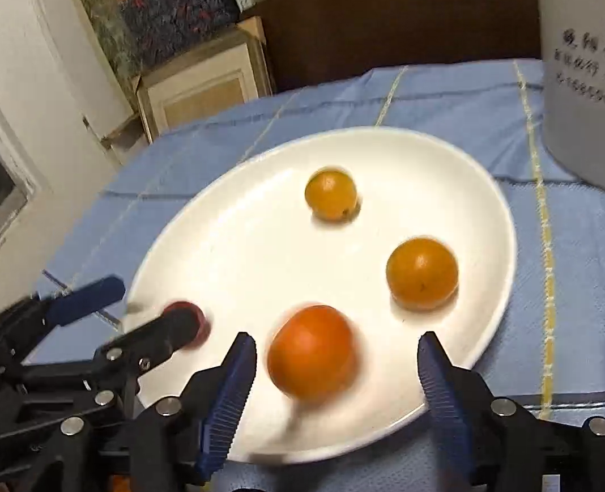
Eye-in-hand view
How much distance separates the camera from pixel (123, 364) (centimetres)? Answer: Close to 11.3 centimetres.
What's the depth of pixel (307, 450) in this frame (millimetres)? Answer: It's roughly 119 millimetres from the lens.
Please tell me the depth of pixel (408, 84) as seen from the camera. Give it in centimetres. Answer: Around 39.2 centimetres.
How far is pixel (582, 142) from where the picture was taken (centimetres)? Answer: Close to 18.4 centimetres.
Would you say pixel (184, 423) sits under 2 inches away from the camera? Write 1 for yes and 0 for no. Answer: 0
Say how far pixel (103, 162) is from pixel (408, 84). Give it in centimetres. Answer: 129.0 centimetres or so.
